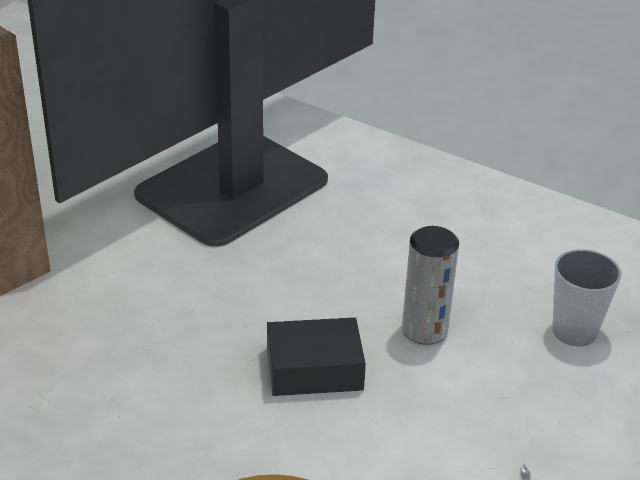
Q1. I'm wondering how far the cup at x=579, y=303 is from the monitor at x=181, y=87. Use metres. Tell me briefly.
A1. 0.52 m

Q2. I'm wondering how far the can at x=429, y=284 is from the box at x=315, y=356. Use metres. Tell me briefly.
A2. 0.15 m

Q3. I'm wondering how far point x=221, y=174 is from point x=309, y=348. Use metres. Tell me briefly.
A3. 0.34 m

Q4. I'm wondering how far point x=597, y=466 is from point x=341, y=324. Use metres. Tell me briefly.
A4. 0.31 m

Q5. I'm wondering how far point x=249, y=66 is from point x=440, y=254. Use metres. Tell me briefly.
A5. 0.36 m

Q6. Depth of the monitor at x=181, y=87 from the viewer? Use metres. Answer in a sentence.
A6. It's 1.38 m away.

